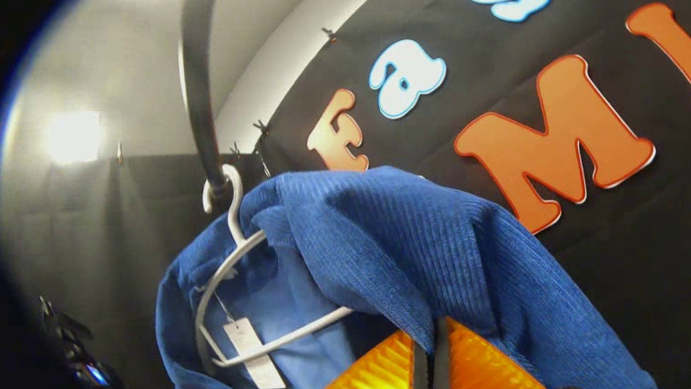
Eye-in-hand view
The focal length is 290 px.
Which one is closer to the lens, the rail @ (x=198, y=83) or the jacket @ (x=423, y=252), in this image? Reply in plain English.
Should be the jacket.
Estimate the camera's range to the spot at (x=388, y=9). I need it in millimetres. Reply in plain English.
The spot at (x=388, y=9) sits about 793 mm away.
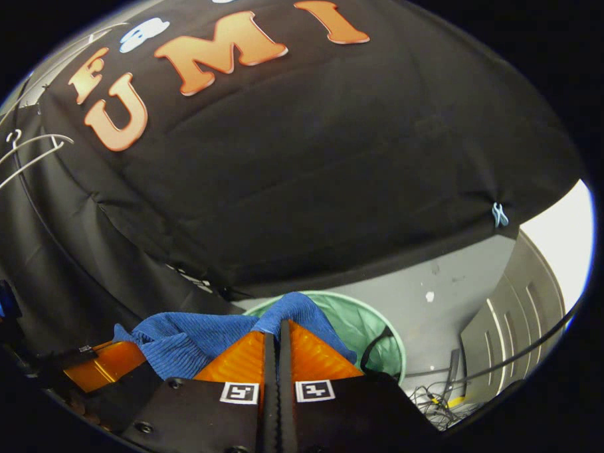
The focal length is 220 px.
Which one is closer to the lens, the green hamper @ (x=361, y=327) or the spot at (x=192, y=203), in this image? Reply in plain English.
Should be the green hamper @ (x=361, y=327).
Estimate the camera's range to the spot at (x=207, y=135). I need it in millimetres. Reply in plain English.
The spot at (x=207, y=135) sits about 593 mm away.
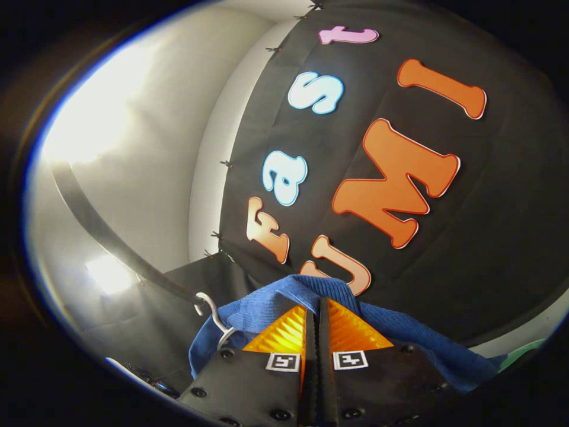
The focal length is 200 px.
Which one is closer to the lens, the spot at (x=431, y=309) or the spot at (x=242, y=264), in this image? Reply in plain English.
Should be the spot at (x=431, y=309).
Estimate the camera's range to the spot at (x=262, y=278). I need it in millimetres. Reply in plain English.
The spot at (x=262, y=278) sits about 851 mm away.
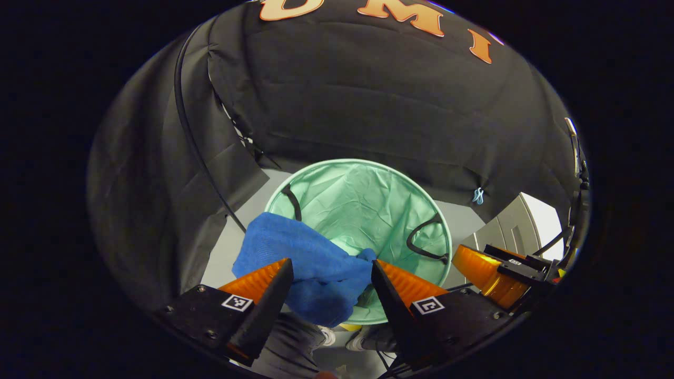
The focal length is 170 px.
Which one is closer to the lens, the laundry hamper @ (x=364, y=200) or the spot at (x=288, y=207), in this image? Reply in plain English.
Should be the spot at (x=288, y=207).
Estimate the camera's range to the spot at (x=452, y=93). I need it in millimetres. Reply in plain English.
The spot at (x=452, y=93) sits about 447 mm away.
